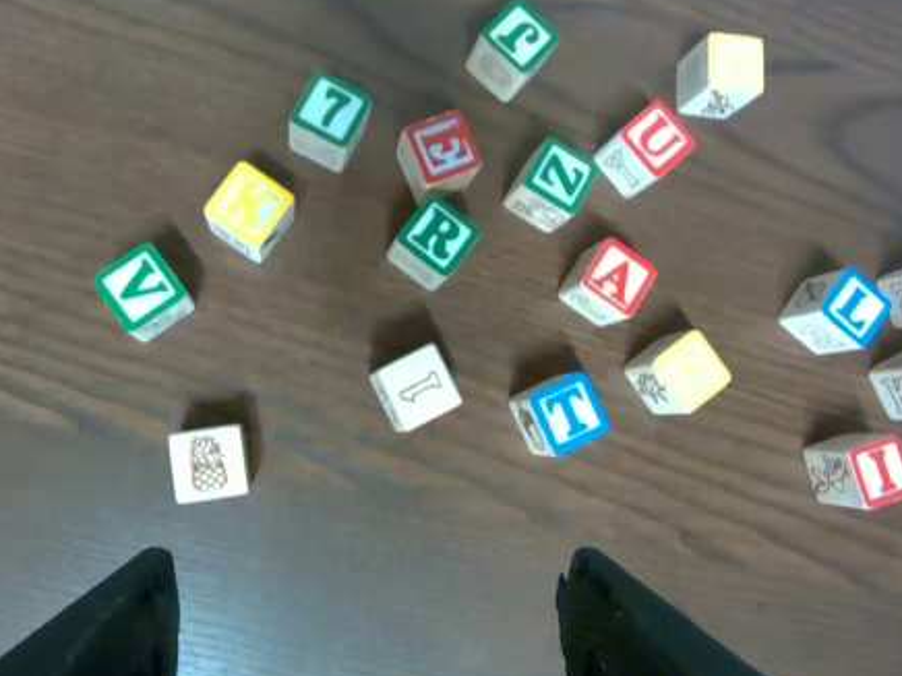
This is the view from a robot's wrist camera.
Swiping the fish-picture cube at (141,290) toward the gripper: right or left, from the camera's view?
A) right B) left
A)
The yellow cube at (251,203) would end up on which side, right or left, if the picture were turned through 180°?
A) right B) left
A)
